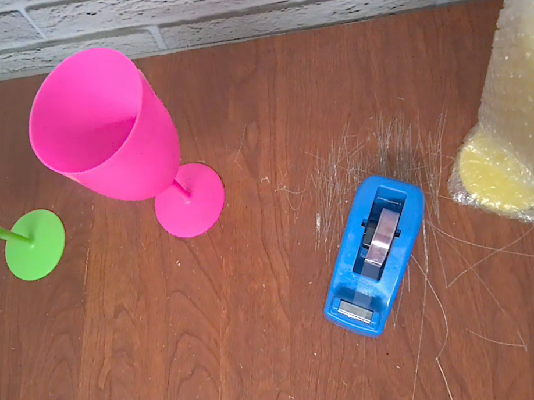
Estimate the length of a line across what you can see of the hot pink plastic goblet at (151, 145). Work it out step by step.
Real size ≈ 17.6 cm
Endpoints: (41, 86), (222, 184)
Size in pixels = √((222 - 41)² + (184 - 86)²) = 206 px
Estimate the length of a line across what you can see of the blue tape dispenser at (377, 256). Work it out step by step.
Real size ≈ 5.2 cm
Endpoints: (341, 245), (407, 265)
Size in pixels = √((407 - 341)² + (265 - 245)²) = 69 px
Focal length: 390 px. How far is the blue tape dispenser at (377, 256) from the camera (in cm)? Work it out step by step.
Depth = focal length × real size / size in pixels = 390 × 5.2 / 69 = 29.4 cm
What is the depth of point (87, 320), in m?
0.393
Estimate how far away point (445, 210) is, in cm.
34.4
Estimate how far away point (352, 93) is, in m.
0.388
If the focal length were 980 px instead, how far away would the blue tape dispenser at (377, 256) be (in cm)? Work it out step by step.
Depth = focal length × real size / size in pixels = 980 × 5.2 / 69 = 73.9 cm
